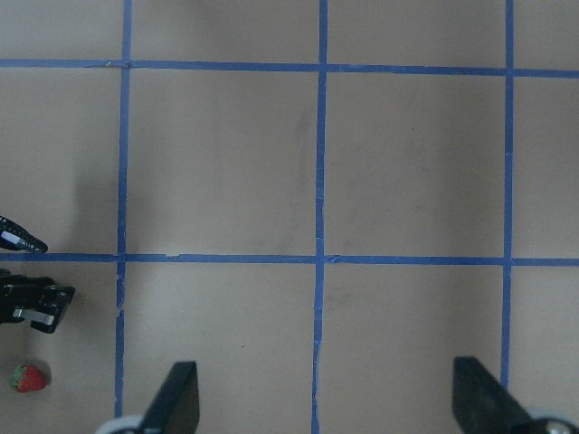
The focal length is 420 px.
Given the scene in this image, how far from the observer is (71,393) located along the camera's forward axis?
514 mm

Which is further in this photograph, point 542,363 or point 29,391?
point 542,363

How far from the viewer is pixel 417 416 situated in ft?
1.729

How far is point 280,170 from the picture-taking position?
0.520 m

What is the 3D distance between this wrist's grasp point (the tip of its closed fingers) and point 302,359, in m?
0.381

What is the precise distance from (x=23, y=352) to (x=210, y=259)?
0.256 m

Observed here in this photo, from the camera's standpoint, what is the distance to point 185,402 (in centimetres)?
13.1

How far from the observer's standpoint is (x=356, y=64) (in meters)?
0.521

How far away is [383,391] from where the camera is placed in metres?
0.525

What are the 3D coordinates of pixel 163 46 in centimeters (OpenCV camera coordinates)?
(-15.6, -21.1, 51.5)

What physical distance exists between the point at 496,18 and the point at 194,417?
577 mm

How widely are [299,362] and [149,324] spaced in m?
0.191

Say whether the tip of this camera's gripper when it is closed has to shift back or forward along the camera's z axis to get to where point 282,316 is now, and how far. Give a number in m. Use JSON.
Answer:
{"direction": "forward", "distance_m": 0.361}

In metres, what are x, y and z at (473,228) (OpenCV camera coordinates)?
(0.229, 0.012, 0.527)

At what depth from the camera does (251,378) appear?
20.50 inches

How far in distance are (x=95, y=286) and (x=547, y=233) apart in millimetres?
568

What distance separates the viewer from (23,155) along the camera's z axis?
20.11 inches

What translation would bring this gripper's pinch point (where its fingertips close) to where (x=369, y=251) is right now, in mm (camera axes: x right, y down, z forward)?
(86, -16, 363)

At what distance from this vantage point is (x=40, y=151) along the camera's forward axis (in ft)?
1.678

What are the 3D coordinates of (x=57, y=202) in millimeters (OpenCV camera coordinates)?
(-285, -19, 512)

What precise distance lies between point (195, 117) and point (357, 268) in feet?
0.898

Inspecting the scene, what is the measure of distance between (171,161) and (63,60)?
180 millimetres

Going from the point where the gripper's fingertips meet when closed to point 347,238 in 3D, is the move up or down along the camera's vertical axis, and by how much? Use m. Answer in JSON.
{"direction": "up", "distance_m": 0.033}
